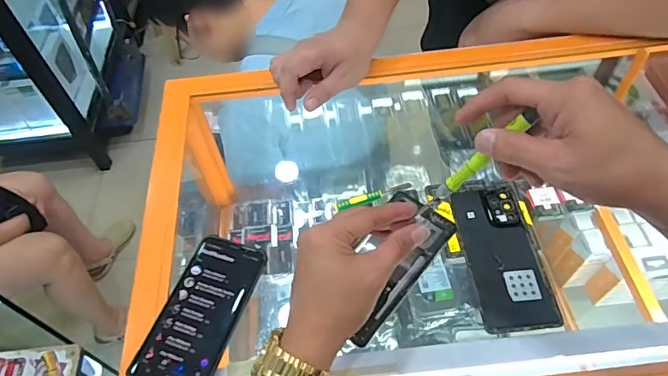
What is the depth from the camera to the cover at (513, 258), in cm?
46.4
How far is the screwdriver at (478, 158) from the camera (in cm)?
34.9
